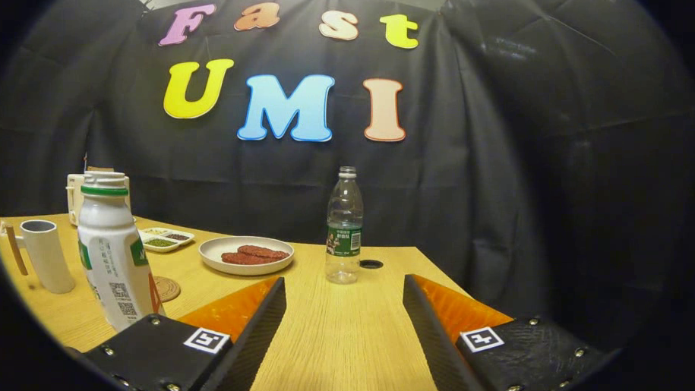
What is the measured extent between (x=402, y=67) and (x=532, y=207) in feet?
2.666

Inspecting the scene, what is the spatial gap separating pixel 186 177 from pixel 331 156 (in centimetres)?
61.5

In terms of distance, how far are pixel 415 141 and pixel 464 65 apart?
18.80 inches

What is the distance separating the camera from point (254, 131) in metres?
0.883

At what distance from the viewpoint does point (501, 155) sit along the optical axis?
2.410ft

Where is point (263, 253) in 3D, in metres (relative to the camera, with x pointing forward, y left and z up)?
(0.504, 0.181, -0.145)

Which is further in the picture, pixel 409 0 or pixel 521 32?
pixel 409 0

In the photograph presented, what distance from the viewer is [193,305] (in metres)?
0.260

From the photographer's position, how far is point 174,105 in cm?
87.0

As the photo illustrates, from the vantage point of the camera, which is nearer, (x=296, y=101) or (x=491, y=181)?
(x=491, y=181)

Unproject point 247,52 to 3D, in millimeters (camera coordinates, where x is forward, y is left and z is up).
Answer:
(879, 456, 729)

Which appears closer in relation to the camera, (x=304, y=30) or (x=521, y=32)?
(x=521, y=32)

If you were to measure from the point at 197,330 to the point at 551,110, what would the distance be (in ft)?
2.916

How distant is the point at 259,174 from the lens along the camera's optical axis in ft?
2.923

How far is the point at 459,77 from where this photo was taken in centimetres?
87.6

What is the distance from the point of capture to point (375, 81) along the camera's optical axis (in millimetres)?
910

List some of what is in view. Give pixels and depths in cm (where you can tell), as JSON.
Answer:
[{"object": "white juice bottle", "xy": [114, 255]}, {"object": "white plate", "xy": [219, 256], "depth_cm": 47.4}, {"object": "small dark cap", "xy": [371, 263], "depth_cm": 54.6}, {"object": "beige appliance", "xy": [77, 190]}, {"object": "wooden table", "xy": [342, 354], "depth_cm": 21.1}, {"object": "small divided dish", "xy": [165, 238], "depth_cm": 50.1}]

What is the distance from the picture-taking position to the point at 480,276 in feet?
2.326
